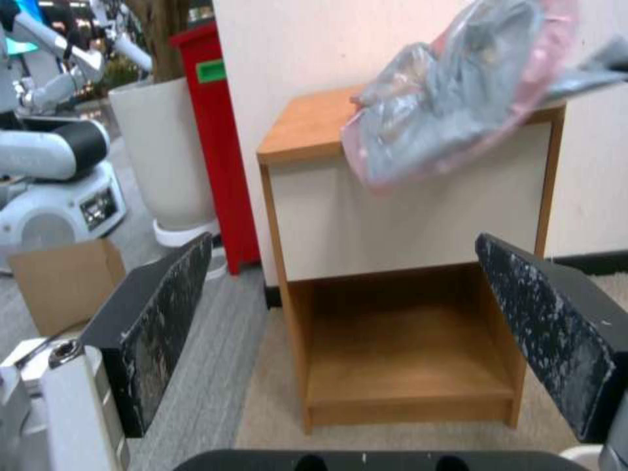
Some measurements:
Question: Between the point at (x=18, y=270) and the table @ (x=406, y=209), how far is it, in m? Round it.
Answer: approximately 1.06 m

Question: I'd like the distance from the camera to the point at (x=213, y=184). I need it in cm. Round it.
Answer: approximately 97 cm

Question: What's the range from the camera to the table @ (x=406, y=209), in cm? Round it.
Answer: approximately 44 cm

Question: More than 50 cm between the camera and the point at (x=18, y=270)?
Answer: yes

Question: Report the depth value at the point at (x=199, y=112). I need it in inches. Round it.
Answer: approximately 36 in

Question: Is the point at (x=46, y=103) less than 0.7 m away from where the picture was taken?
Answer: no

